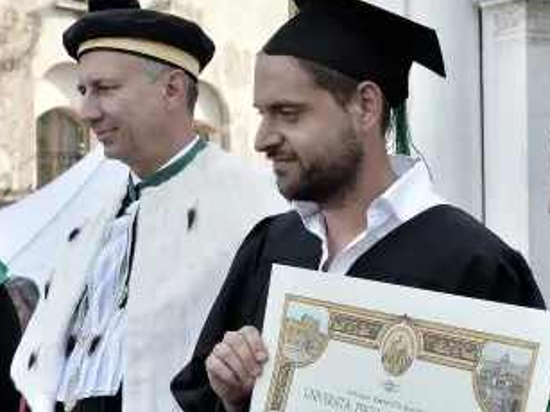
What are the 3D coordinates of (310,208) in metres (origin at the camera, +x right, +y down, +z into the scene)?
(0.08, 0.01, 2.69)

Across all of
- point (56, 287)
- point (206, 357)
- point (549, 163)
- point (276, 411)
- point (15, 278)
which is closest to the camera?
point (276, 411)

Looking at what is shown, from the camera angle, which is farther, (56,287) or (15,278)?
(15,278)

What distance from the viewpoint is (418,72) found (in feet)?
37.4

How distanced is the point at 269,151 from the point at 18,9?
21.7 metres

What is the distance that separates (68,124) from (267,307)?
2273 cm

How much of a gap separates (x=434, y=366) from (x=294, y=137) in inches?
30.1

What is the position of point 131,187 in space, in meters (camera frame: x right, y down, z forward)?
(-0.40, -0.05, 3.66)

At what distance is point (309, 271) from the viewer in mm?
2229

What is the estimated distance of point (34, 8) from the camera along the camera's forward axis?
23.7 meters

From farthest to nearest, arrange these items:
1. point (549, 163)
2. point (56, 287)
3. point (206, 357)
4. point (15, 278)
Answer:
point (549, 163) > point (15, 278) > point (56, 287) > point (206, 357)

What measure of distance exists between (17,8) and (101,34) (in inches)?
810

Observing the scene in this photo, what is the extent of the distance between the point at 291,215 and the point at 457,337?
1.00 meters

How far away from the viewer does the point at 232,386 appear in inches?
95.6

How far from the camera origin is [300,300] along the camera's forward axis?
2253 millimetres

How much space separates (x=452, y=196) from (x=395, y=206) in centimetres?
868

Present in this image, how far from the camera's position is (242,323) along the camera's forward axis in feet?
9.25

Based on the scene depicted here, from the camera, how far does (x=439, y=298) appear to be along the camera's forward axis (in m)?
1.95

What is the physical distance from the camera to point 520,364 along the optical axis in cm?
179

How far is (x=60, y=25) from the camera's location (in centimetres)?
2417

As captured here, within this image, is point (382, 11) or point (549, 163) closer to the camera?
point (382, 11)

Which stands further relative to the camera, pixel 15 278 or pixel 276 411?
pixel 15 278

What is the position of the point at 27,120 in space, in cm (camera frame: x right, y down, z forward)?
(-445, -153, 2348)
